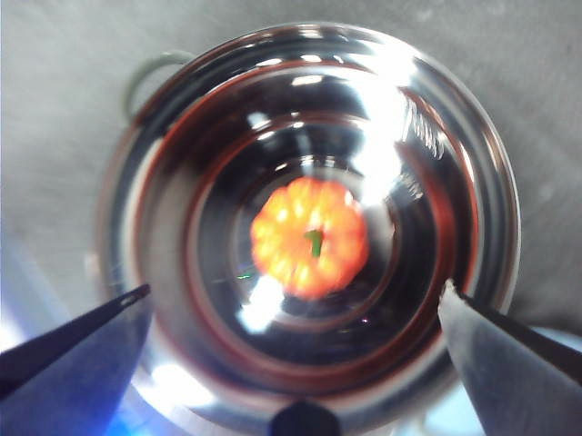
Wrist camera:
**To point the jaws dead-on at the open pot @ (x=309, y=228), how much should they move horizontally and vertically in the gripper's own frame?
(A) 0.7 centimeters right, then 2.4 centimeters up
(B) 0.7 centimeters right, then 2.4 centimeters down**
(B)

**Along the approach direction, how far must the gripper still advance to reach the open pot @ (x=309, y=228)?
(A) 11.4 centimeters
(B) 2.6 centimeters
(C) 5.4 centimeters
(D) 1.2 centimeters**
(A)

